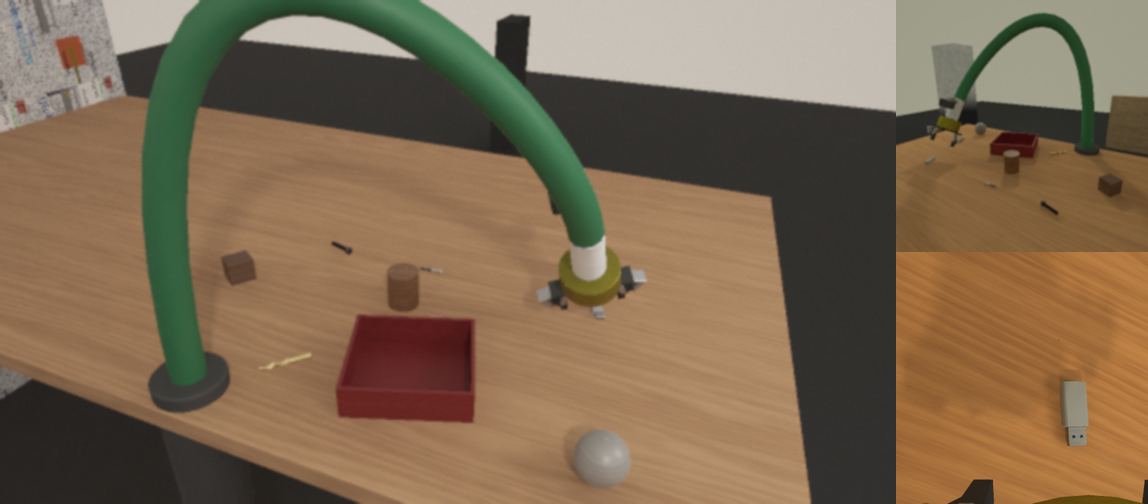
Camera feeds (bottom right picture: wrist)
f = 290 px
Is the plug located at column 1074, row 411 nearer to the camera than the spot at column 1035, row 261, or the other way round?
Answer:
Between the spot at column 1035, row 261 and the plug located at column 1074, row 411, the one that comes first in depth is the plug located at column 1074, row 411.
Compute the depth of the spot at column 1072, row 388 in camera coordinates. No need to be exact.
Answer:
The photo places the spot at column 1072, row 388 at a depth of 7 in.
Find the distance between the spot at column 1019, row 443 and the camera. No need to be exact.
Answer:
The estimated depth of the spot at column 1019, row 443 from the camera is 7 in.
